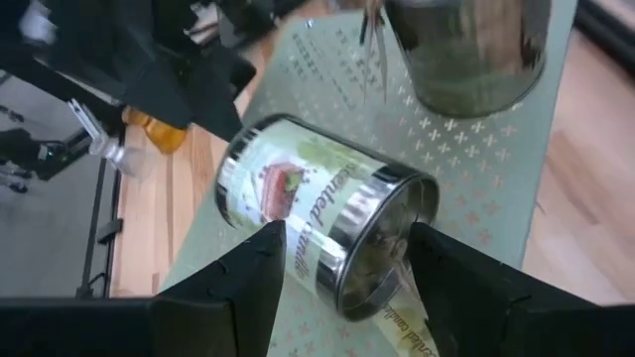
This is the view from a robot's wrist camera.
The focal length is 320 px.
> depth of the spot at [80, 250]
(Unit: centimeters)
203.9 centimeters.
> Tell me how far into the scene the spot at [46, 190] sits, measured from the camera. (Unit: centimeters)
255.7 centimeters.
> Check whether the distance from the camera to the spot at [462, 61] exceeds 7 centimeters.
Yes.
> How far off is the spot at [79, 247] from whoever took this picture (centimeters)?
205.9 centimeters.
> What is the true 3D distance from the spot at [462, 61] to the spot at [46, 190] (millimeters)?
3296 millimeters.
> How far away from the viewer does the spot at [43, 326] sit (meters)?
0.034 meters.
